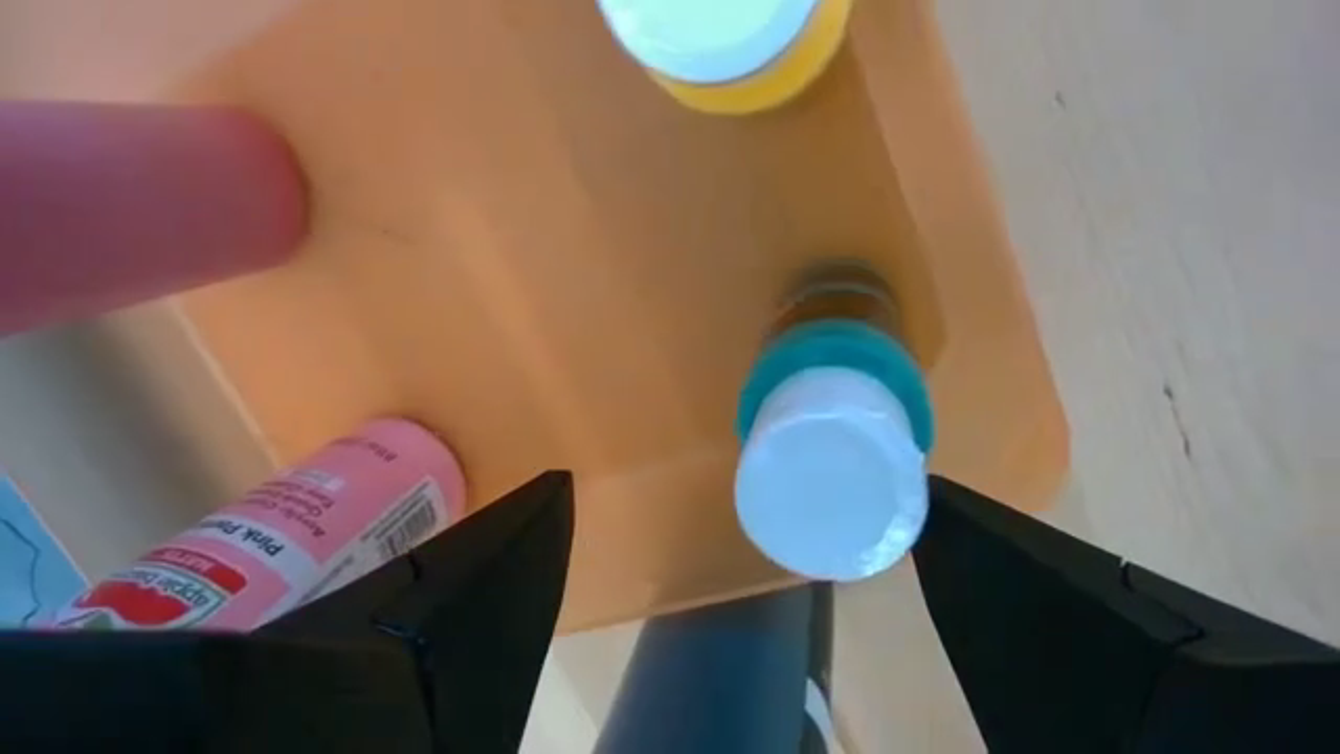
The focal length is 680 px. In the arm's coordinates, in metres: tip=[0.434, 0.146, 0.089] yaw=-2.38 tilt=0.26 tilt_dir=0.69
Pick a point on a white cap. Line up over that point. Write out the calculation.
White cap: at (830, 474)
Where the gripper would land: (738, 502)
Error right in the picture ~ 0.015 m
Error up in the picture ~ 0.012 m
Picture right, in the arm's axes = (cos(yaw), sin(yaw)) = (cos(-2.38), sin(-2.38)) = (-0.724, -0.690)
Picture up, in the arm's axes = (-sin(yaw), cos(yaw)) = (0.690, -0.724)
Move = error right * picture right + error up * picture up = 0.015 * (-0.724, -0.690) + 0.012 * (0.690, -0.724) = (-0.003, -0.019) m
New position = tip + move = (0.434, 0.146) + (-0.003, -0.019) = (0.431, 0.127) m
Length of the move = sqrt((-0.003)**2 + (-0.019)**2) = 0.019 m
Lined up to begin with (within 0.02 m)? 0.019 < 0.02, so yes
